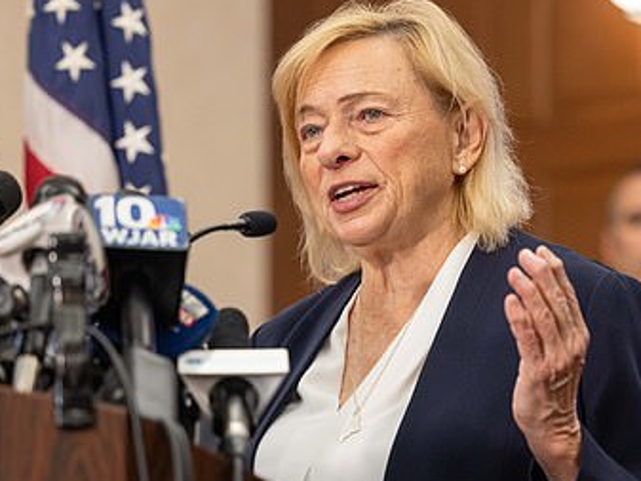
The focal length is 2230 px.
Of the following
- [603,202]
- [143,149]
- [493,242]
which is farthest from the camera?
[603,202]

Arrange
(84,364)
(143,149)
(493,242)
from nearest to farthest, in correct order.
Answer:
(84,364)
(493,242)
(143,149)

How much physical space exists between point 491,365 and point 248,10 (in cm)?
518

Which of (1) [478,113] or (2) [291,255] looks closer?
(1) [478,113]

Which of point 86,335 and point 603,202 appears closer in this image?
point 86,335

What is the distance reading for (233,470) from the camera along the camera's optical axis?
2.32m

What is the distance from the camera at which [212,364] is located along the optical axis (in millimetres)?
2465

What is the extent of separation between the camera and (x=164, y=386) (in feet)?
7.59

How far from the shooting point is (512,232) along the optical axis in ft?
11.6

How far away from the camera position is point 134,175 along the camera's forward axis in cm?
481

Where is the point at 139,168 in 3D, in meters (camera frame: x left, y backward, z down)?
(0.39, -4.81, -0.16)

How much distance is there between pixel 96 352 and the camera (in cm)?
252

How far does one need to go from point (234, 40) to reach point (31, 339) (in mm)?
6037

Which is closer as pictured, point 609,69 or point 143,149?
point 143,149

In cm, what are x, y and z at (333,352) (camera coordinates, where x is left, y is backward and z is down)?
(-2, -355, 18)

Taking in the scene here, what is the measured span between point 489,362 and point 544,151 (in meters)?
4.26

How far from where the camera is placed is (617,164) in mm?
7291

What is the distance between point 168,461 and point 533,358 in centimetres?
74

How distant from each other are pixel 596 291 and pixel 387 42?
1.91 ft

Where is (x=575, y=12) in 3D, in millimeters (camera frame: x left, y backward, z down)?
(-848, -7427, -759)

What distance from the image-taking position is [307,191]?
3.75 metres

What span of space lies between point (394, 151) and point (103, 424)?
1410mm

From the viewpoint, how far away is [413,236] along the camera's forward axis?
3.52 metres
